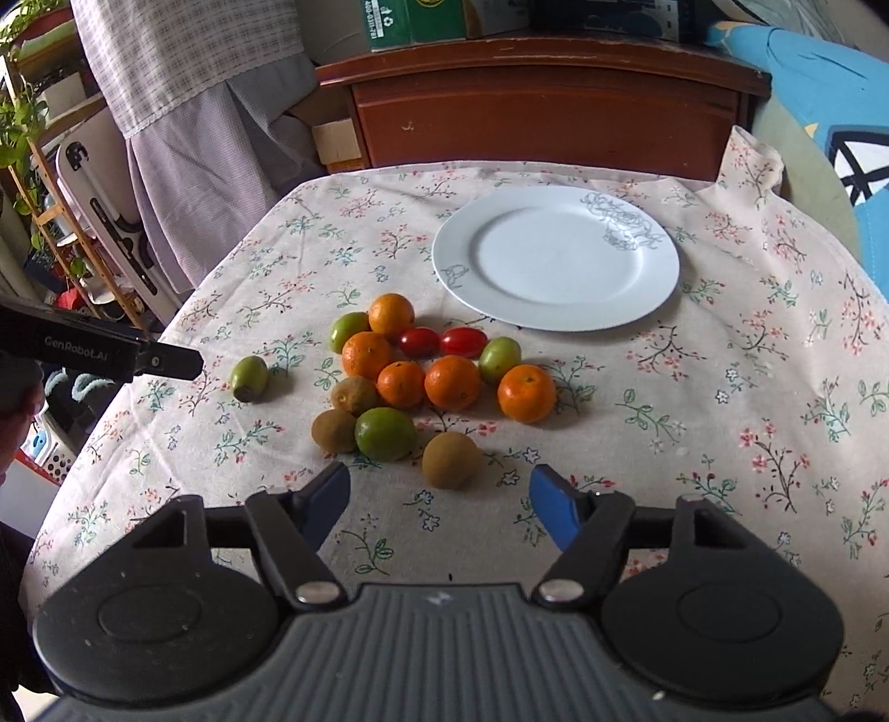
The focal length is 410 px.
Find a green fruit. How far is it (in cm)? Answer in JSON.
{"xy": [384, 432], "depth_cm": 21.8}
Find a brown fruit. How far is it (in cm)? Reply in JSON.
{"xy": [356, 394], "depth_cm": 23.9}
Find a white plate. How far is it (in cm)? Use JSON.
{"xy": [535, 256], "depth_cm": 32.6}
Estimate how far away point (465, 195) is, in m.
0.42
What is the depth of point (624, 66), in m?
0.28
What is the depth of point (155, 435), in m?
0.27
